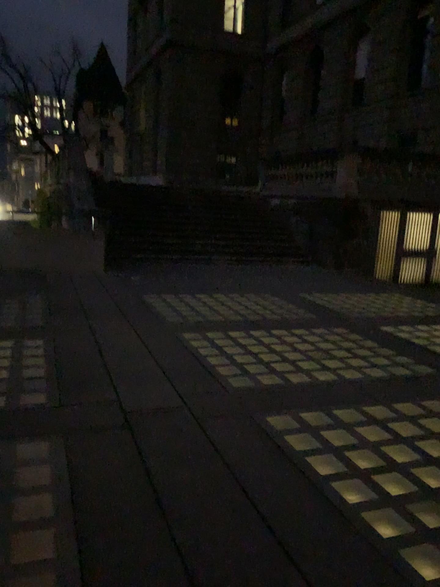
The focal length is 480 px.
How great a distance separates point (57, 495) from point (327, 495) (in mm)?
1336

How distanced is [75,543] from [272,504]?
93cm

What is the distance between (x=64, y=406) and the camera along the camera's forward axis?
3295 millimetres

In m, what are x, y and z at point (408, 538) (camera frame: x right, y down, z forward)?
(0.85, 1.14, 2.19)

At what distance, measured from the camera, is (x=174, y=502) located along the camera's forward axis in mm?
2332

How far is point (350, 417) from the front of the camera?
3412 millimetres

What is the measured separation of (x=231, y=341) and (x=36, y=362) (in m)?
1.87

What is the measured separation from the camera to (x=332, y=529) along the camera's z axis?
7.29 ft

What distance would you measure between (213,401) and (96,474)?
1.19 meters

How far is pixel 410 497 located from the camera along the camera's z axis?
2.48 metres

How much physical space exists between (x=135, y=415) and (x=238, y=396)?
82cm

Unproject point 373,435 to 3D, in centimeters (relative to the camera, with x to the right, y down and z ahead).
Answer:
(100, 96, 314)

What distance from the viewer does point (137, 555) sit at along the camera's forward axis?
77.9 inches

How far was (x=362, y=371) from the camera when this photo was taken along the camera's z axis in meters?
4.32

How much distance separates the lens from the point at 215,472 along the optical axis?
8.55 ft

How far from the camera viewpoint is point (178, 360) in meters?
4.37

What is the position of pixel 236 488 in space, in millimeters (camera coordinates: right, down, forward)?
(86, 1025, 2471)
